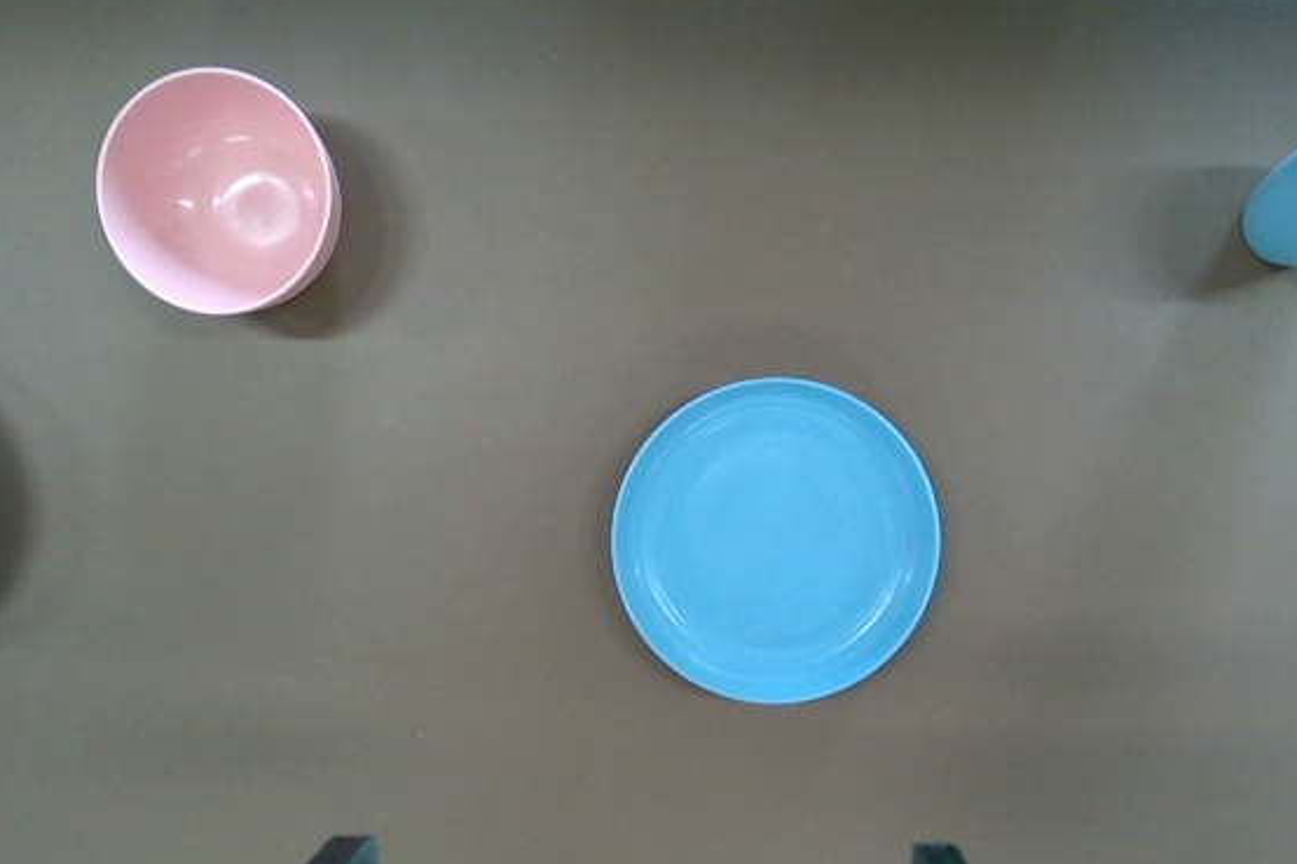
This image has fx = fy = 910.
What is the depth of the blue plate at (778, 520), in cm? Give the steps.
Actual span ≈ 19.9 cm
Edge pixels: (661, 656), (891, 426)
Span in the image = √((891 − 661)² + (656 − 426)²) = 325 px
Distance = focal length × actual span ÷ span in the image = 910 × 19.9 ÷ 325 = 55.7 cm
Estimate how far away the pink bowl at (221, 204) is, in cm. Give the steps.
Actual span ≈ 13.4 cm
Edge pixels: (111, 245), (318, 141)
Span in the image = √((318 − 111)² + (245 − 141)²) = 232 px
Distance = focal length × actual span ÷ span in the image = 910 × 13.4 ÷ 232 = 52.6 cm
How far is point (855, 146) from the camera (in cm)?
54.6
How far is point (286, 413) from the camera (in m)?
0.574
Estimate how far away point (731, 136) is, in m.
0.548
